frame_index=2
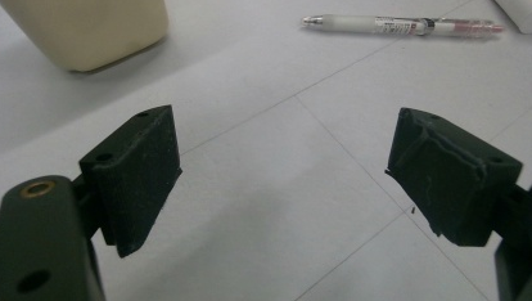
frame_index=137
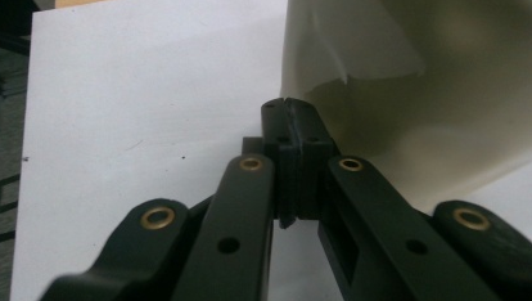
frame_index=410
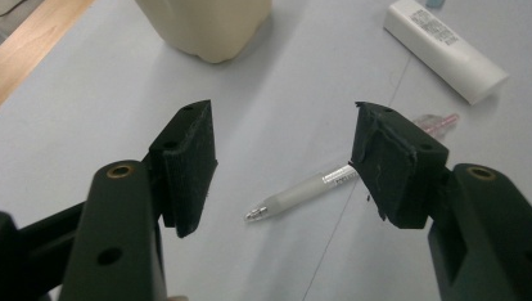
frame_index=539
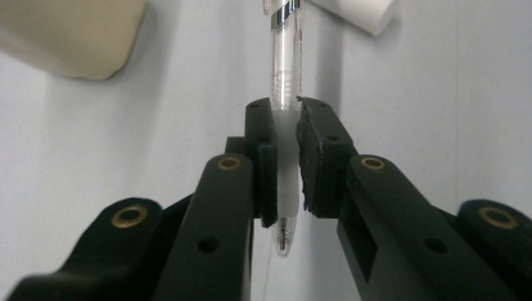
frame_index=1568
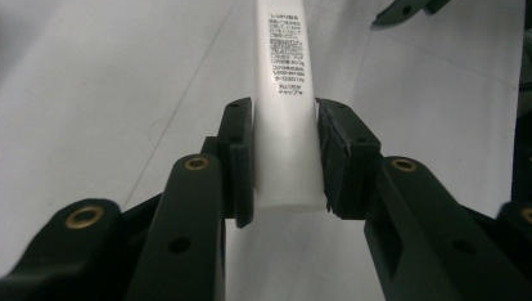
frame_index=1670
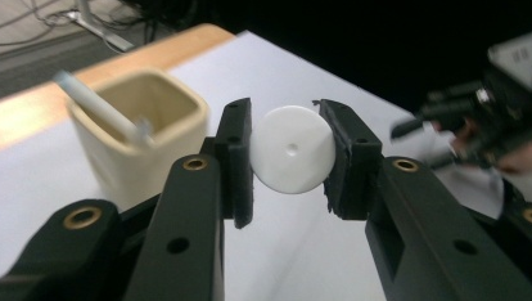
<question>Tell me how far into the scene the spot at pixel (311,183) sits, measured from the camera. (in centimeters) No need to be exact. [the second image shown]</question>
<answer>9 centimetres</answer>
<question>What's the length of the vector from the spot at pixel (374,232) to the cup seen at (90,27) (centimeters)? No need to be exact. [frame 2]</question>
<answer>19 centimetres</answer>
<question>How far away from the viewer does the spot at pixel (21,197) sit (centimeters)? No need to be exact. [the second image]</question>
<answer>13 centimetres</answer>
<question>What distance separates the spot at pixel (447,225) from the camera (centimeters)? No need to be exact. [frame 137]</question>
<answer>6 centimetres</answer>
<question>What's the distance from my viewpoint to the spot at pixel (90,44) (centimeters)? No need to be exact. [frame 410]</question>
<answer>26 centimetres</answer>
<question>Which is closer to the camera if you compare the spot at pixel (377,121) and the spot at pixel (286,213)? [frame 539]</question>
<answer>The spot at pixel (286,213)</answer>
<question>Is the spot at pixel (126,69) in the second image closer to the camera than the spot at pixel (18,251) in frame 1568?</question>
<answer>No</answer>
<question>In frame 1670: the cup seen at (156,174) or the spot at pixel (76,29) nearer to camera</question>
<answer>The cup seen at (156,174)</answer>
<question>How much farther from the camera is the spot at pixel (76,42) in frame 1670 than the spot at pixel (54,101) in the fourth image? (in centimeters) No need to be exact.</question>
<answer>129 centimetres</answer>
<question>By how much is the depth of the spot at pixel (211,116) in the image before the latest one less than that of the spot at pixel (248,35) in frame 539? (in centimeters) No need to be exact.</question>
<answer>3 centimetres</answer>
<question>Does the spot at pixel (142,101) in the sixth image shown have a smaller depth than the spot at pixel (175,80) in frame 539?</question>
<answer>No</answer>
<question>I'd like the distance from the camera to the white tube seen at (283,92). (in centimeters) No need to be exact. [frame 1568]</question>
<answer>9 centimetres</answer>
